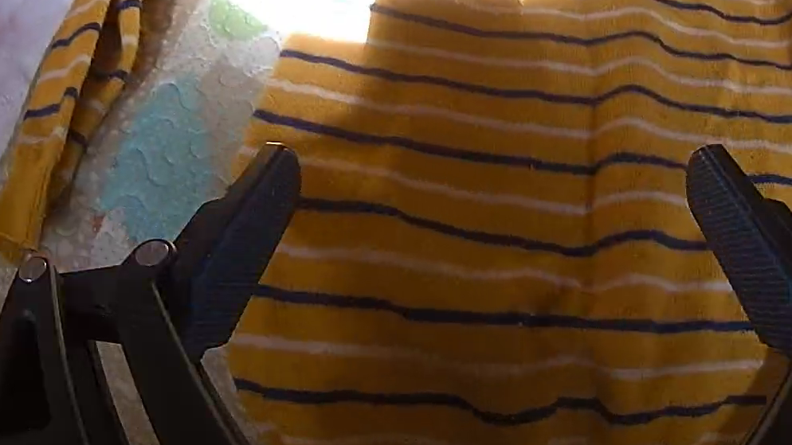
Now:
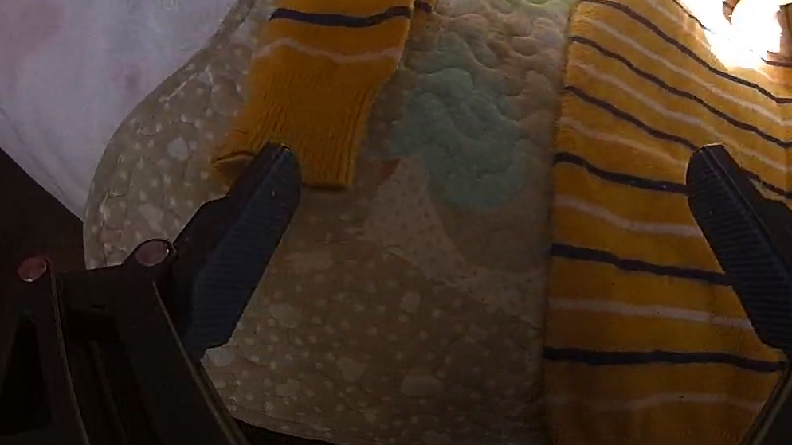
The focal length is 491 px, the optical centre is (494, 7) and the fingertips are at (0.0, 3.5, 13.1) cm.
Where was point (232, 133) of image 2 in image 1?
out of view
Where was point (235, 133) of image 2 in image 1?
out of view
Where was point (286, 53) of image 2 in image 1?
[20, 148]
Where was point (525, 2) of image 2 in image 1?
[244, 28]
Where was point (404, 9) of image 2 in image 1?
[72, 89]
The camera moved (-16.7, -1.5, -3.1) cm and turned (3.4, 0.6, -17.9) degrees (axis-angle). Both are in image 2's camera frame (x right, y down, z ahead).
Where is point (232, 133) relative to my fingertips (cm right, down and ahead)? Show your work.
In image 1: out of view, so can't triangulate
Depth: about 14.2 cm
Right of the camera: about -8.7 cm
Down from the camera: about 4.2 cm
From the fingertips = (right, down, depth) - fingertips = (-8.7, 4.2, 14.2) - (0.0, 3.5, 13.1) = (-8.7, 0.7, 1.1) cm
If I closed now, would that point be between the fingertips? no
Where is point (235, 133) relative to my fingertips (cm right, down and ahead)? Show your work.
In image 1: out of view, so can't triangulate
Depth: about 14.3 cm
Right of the camera: about -8.6 cm
Down from the camera: about 4.2 cm
From the fingertips = (right, down, depth) - fingertips = (-8.6, 4.2, 14.3) - (0.0, 3.5, 13.1) = (-8.6, 0.7, 1.2) cm
If I closed now, would that point be between the fingertips? no
